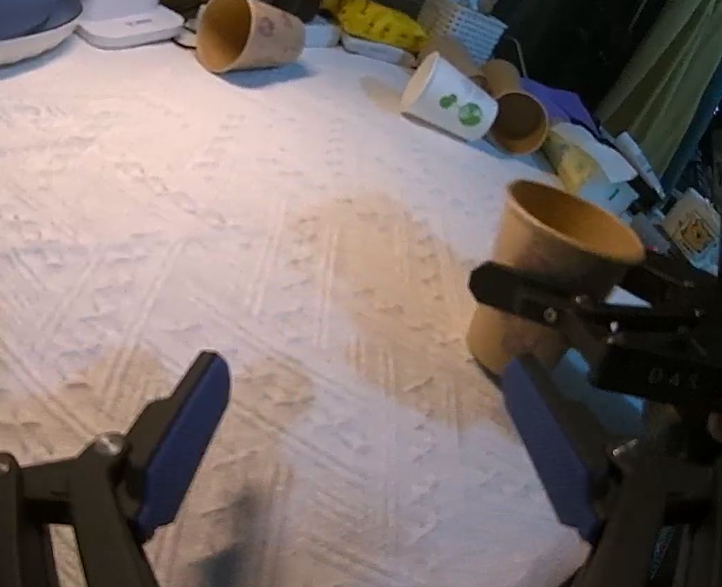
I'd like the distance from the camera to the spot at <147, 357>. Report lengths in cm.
Maybe 14.2 cm.

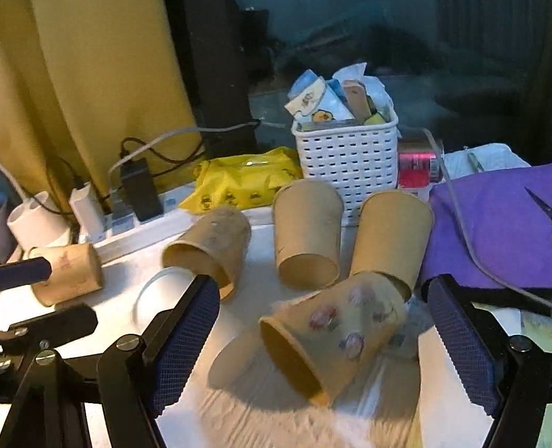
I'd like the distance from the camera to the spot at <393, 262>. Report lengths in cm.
Maybe 22.4 cm.

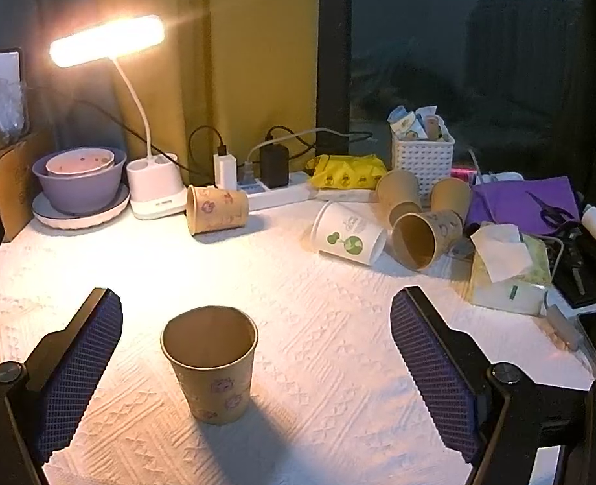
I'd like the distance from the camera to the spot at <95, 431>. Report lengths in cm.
Maybe 28.0 cm.

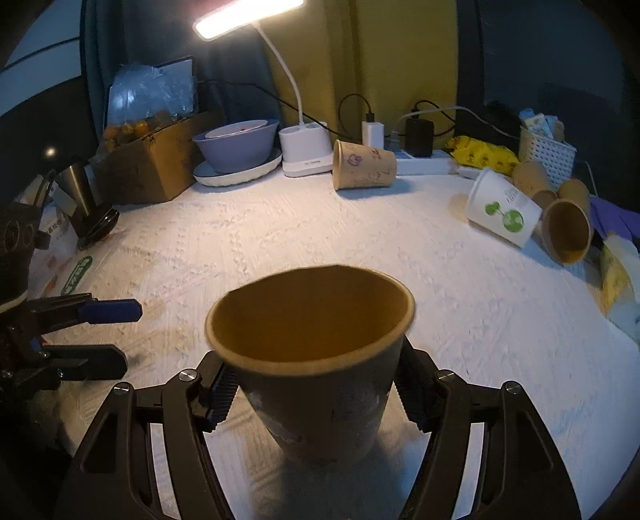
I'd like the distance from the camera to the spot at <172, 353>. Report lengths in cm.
Maybe 16.2 cm.

